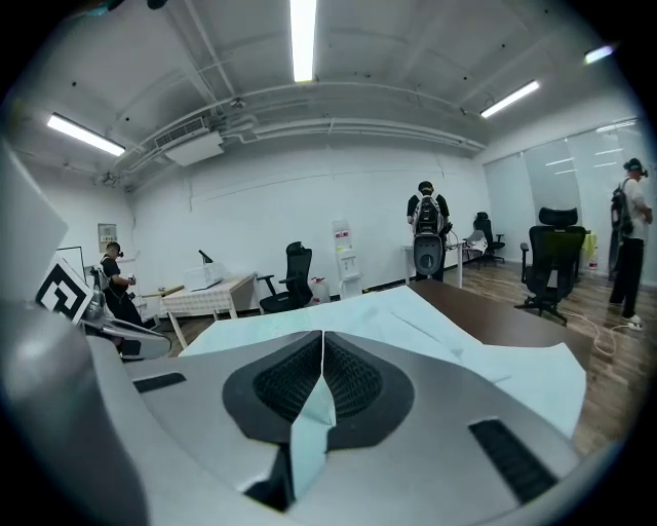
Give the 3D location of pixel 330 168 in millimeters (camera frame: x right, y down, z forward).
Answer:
(74, -1486, 2392)

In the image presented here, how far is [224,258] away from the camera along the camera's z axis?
2306 millimetres

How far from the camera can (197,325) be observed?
2128mm

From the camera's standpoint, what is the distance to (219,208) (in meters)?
2.233

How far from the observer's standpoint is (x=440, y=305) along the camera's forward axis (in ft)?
1.648

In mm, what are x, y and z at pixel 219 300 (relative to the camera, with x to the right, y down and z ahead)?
(-1114, 449, 1410)

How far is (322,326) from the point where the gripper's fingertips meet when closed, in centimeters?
47.2

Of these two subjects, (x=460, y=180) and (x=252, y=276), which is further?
(x=460, y=180)

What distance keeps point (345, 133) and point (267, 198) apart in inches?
63.87

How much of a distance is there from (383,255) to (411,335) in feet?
7.699

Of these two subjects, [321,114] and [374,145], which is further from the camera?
[374,145]

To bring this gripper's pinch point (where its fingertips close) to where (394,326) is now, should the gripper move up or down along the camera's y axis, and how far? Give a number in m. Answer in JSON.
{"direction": "down", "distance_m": 0.169}

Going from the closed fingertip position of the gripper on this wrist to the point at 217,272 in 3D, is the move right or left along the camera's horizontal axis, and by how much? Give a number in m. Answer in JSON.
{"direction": "left", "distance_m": 1.411}

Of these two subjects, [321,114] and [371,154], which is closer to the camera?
[321,114]

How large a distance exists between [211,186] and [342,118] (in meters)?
2.350

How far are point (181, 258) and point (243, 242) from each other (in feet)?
4.331

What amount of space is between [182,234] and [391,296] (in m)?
3.296

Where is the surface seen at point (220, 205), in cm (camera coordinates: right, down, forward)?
(-176.0, -86.4, 223.3)

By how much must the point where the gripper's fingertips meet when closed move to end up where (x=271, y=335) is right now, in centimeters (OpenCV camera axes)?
(-19.3, 23.5, 41.6)

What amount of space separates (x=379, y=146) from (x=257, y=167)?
7.300 ft

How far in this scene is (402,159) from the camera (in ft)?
8.227

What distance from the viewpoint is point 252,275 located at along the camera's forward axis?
7.138 ft

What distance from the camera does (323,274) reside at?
8.240 feet

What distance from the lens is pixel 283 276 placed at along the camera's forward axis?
2439mm

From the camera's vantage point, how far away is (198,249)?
2.239 meters
